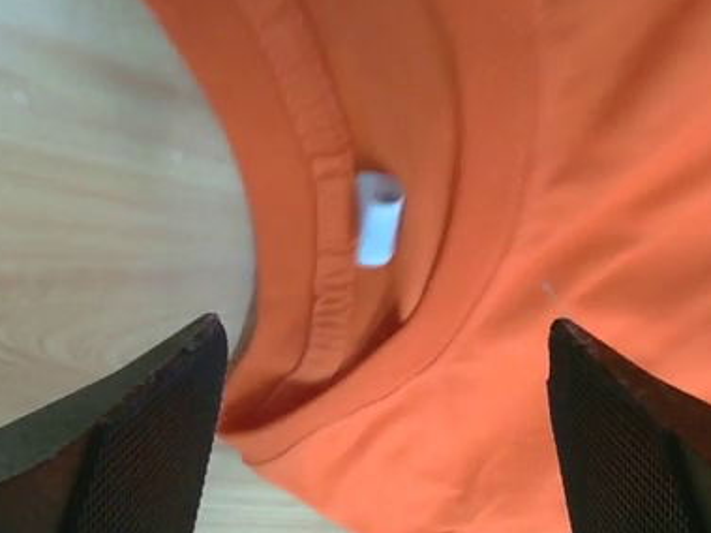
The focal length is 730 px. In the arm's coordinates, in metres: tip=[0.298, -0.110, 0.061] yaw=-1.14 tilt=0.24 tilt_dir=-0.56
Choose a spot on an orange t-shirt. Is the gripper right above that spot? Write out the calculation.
Orange t-shirt: pixel (646, 32)
Going straight down, the gripper lands at: (346, 193)
Gap right in the image ≈ 0.071 m
Gap up in the image ≈ 0.038 m
Image right, in the arm's axes = (cos(yaw), sin(yaw)) = (cos(-1.14), sin(-1.14)) = (0.418, -0.909)
Image up, in the arm's axes = (-sin(yaw), cos(yaw)) = (0.909, 0.418)
Move = gap right × image right + gap up × image up = 0.071 × (0.418, -0.909) + 0.038 × (0.909, 0.418) = (0.064, -0.049) m
Target = tip + move = (0.298, -0.110) + (0.064, -0.049) = (0.362, -0.159) m
Length of the move = √(0.064² + (-0.049)²) = 0.081 m
Lined up (within 0.02 m)? 0.081 ≥ 0.02, so no
